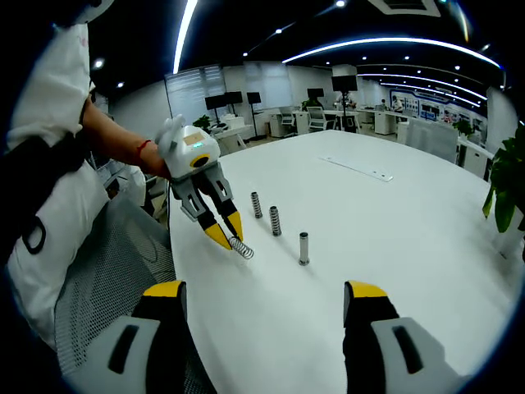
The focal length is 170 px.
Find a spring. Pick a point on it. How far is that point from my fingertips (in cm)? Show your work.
Where the fingertips would meet: pixel (271, 282), depth ~ 12.5 cm
Spring: pixel (244, 250), depth ~ 24.5 cm
Forward = object depth - fingertip depth = 24.5 - 12.5 = 12.0 cm
Right of the fingertips ~ -3.5 cm
Down from the fingertips ~ 0.7 cm
Straight-line distance = sqrt(forward**2 + right**2 + down**2) = sqrt(12.0**2 + (-3.5)**2 + 0.7**2) = 12.5 cm
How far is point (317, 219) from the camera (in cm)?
34.2
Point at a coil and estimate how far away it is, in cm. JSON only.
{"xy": [256, 203], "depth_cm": 35.8}
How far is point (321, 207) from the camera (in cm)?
37.4
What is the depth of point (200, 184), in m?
0.276
